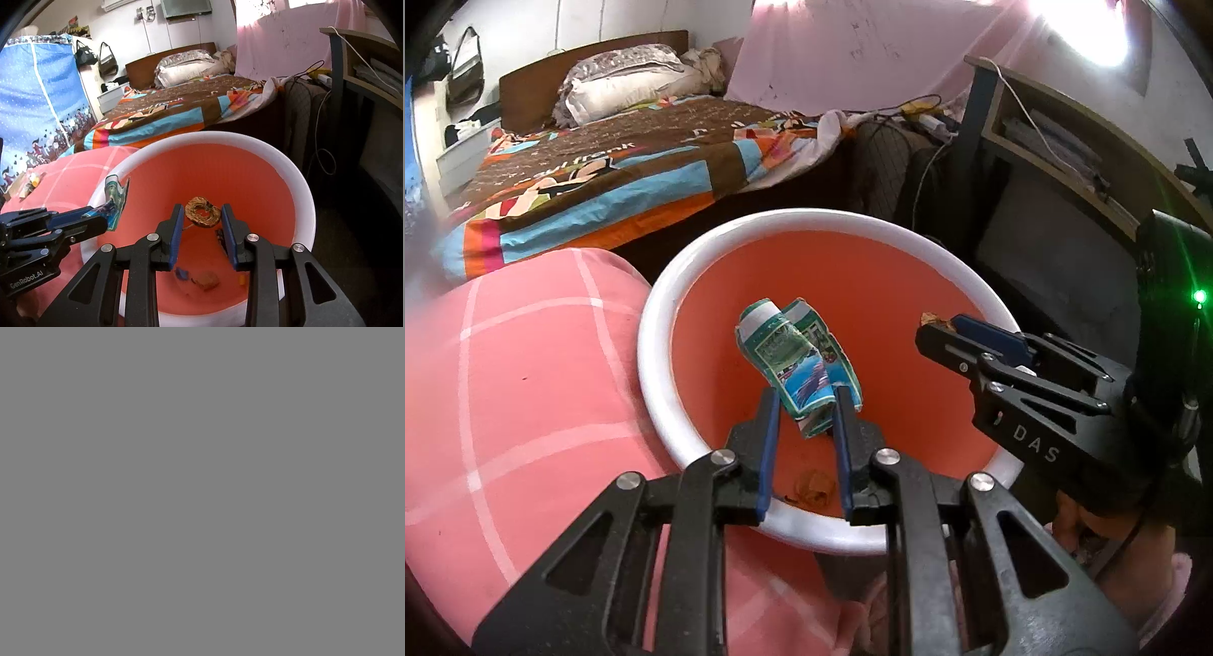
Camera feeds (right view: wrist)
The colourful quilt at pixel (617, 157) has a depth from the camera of 58.0cm.
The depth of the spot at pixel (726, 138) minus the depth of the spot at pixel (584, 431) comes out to 56.1cm.
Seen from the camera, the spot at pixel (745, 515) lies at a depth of 6.4cm.
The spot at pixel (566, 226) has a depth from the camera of 36.8cm.
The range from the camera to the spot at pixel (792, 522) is 10.7cm.
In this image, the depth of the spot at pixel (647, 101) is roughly 121.8cm.
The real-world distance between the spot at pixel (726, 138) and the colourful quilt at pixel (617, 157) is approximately 28.1cm.
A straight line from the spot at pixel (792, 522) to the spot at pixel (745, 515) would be 5.6cm long.
